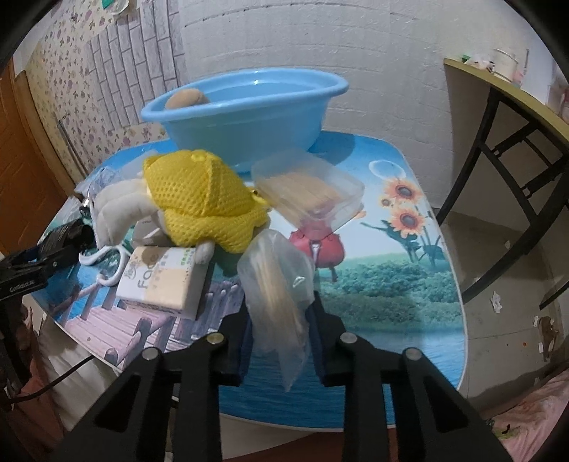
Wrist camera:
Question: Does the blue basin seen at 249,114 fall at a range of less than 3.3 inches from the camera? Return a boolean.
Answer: False

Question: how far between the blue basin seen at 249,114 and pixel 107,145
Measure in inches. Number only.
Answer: 53.3

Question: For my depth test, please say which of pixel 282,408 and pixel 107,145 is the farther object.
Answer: pixel 107,145

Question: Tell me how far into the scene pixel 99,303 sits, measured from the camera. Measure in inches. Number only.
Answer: 5.4

